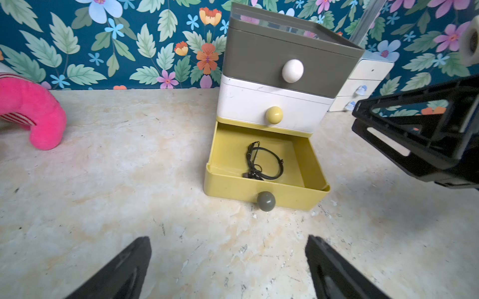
If you convert top-origin pixel y to y-up coordinates using y' = height - y, which has the smaller y', the grey ball knob at pixel 267,201 or the yellow knob at pixel 273,112?
A. the grey ball knob
B. the yellow knob
A
Seen from the wrist camera, if the arm fetches the yellow knob at pixel 273,112 and brings it back to the gripper's starting point, is the trip back a move to the left?
A. yes
B. no
A
